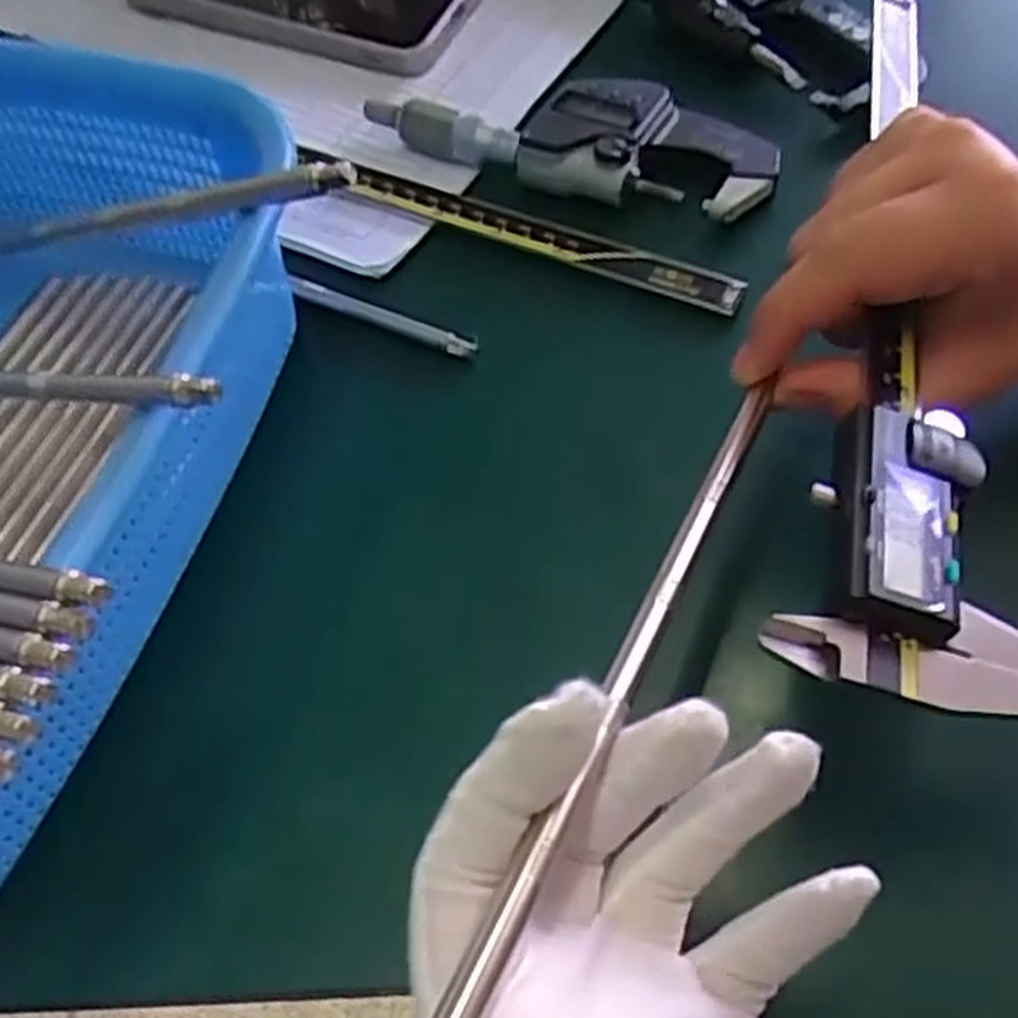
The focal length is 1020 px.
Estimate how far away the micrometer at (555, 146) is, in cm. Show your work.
Endpoints: (364, 103), (781, 164)
Physical size ≈ 16.6 cm
Size in pixels = √((781 − 364)² + (164 − 103)²) = 421 px
Depth = focal length × physical size ÷ size in pixels = 1020 × 16.6 ÷ 421 = 40.2 cm
